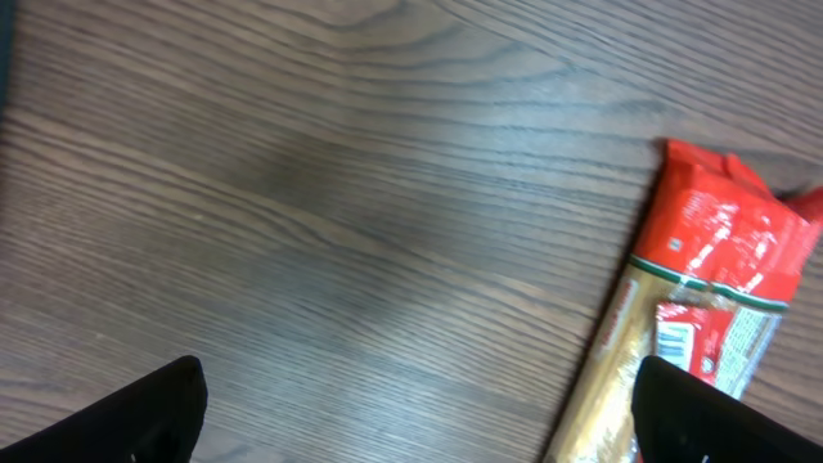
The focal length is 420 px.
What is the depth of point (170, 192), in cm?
23.4
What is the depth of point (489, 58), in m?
0.218
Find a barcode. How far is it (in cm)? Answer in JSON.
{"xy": [675, 333], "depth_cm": 20.9}
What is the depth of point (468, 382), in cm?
26.0
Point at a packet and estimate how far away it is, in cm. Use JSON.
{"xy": [727, 239], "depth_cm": 20.5}
